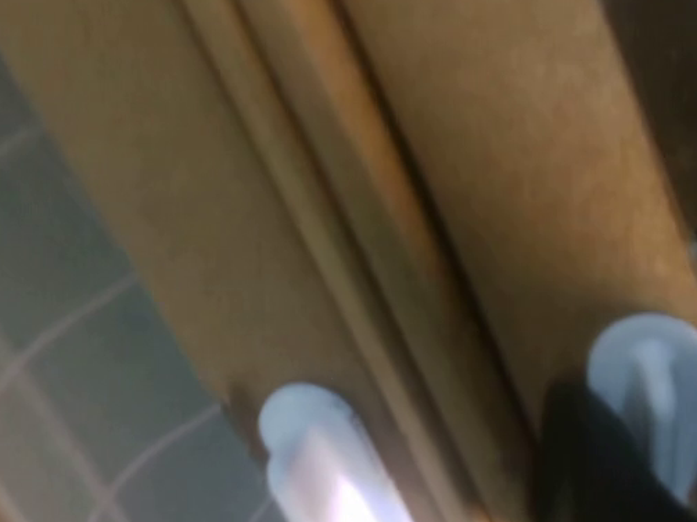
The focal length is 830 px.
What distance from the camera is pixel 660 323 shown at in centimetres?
10.0

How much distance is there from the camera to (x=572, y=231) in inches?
3.94

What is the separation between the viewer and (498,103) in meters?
0.097

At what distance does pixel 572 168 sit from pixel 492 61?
1.5 centimetres

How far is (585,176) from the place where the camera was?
9.8cm

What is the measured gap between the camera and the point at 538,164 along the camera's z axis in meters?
0.099

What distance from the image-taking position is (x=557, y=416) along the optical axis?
0.101 meters

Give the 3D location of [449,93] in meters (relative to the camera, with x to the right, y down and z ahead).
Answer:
(0.012, -0.020, 0.098)

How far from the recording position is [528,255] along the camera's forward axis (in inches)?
4.02

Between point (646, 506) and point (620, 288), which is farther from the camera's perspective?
point (620, 288)

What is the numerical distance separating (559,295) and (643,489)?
0.028m

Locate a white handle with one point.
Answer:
(650,388)

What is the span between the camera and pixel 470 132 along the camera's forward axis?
99 mm

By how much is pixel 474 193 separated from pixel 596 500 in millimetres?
39

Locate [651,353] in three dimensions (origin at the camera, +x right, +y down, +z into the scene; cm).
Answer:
(3.6, 1.1, 10.0)

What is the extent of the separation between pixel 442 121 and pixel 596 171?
19 mm
